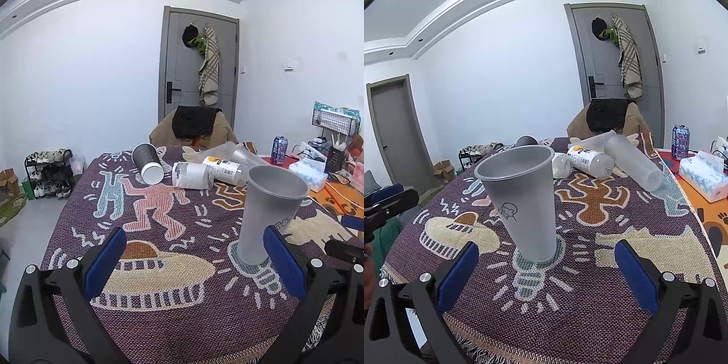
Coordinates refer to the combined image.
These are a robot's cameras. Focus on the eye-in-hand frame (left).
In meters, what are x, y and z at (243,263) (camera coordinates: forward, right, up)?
(0.249, 0.099, -0.137)

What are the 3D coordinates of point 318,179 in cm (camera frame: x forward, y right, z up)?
(43.1, 44.0, 0.7)

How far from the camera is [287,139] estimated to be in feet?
3.71

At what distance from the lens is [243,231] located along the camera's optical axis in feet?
0.75

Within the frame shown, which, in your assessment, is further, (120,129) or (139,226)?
(120,129)

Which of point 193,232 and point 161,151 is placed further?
point 161,151

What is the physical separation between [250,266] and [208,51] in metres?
1.85

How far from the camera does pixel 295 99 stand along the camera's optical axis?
96.3 centimetres

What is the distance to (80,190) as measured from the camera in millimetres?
400

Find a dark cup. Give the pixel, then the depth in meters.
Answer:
(147, 164), 0.454 meters

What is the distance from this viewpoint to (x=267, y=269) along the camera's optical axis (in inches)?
9.14

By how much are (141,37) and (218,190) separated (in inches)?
70.71

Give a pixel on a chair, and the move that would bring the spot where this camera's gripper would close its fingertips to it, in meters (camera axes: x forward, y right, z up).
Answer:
(194, 126), offset (0.957, 0.070, 0.397)

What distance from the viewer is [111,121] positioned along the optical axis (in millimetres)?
1638

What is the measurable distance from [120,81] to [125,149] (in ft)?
2.46

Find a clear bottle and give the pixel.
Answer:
(193,175)

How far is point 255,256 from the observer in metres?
0.23

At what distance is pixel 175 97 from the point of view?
166.2 cm

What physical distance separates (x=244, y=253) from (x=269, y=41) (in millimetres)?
1699

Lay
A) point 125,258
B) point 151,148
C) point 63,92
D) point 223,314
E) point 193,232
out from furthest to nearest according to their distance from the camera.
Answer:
point 63,92, point 151,148, point 193,232, point 125,258, point 223,314
